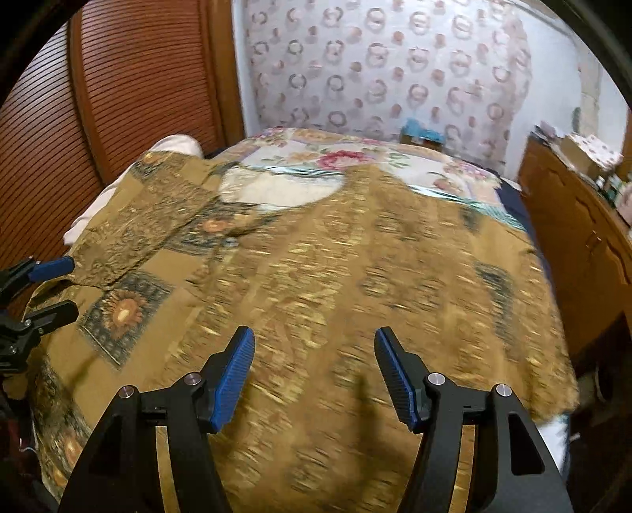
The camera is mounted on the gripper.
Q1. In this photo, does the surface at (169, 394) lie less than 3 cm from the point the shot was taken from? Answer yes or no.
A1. No

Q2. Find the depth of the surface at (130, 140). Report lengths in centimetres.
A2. 66.3 cm

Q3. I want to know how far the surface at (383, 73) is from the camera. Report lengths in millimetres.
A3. 1313 mm

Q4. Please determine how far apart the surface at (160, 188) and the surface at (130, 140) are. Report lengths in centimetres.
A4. 68.8 cm

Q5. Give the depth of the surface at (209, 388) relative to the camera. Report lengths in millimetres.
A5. 73 mm

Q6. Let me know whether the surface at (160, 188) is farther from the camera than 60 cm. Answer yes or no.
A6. No

